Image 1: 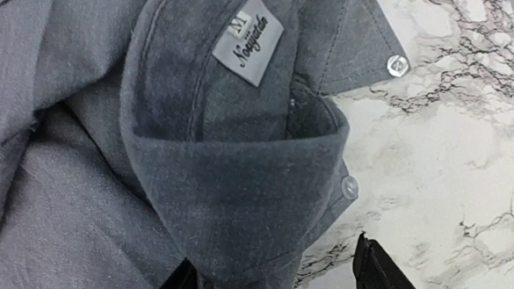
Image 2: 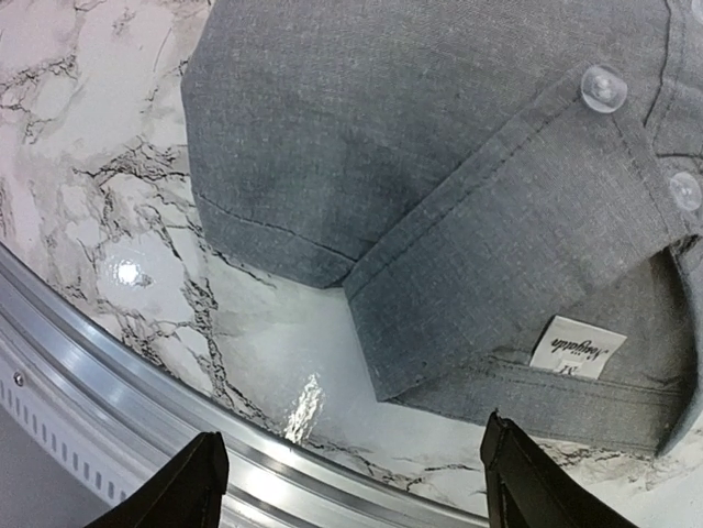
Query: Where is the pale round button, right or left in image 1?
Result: right
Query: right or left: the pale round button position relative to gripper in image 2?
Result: right
